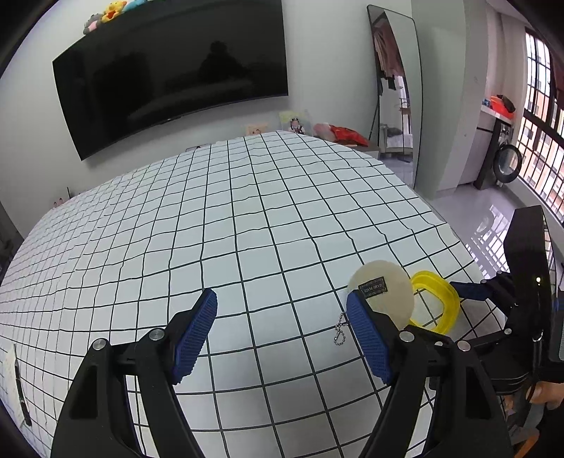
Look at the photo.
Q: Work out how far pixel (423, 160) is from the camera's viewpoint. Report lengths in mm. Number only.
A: 1399
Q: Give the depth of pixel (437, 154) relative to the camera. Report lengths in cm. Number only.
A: 124.7
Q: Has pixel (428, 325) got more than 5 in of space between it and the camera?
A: Yes
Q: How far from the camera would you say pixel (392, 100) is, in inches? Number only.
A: 56.2
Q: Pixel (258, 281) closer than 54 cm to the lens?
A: Yes
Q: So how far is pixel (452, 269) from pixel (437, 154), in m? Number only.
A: 1.549
